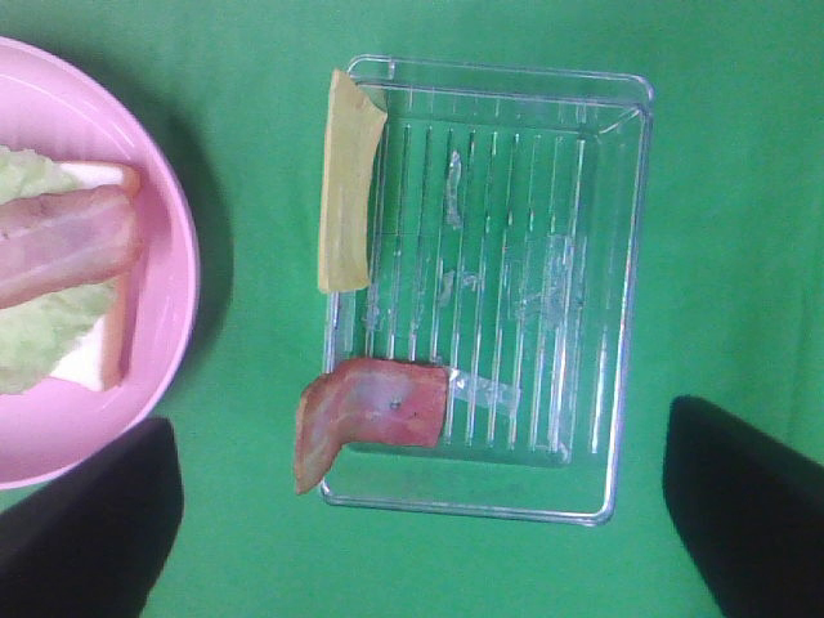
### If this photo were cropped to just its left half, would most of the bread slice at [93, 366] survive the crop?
Yes.

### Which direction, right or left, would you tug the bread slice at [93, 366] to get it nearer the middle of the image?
Right.

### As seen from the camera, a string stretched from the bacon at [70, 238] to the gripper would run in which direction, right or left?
Right.

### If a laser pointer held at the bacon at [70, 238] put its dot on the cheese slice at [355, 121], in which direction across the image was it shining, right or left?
Right.

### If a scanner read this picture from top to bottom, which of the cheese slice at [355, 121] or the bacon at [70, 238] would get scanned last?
The bacon.

